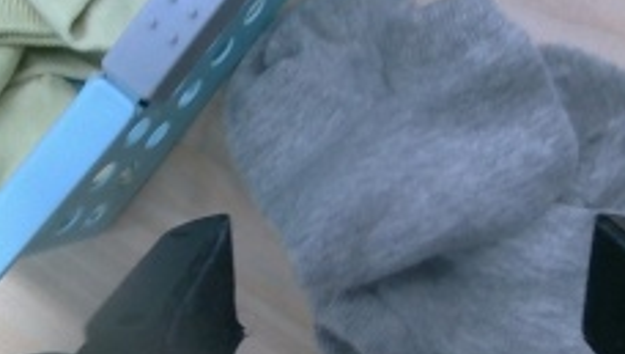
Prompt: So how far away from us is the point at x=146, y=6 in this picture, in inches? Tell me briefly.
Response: About 4 inches from the camera.

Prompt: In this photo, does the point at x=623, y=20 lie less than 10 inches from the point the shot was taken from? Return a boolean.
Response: True

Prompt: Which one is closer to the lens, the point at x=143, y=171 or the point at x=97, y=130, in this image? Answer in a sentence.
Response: That's the point at x=97, y=130.

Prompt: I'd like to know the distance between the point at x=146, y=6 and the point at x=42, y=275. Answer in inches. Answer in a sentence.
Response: I get 5 inches.

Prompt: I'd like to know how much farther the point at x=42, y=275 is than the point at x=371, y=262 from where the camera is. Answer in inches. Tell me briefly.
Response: 2 inches, approximately.

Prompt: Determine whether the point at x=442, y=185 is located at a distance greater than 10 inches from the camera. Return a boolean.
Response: False

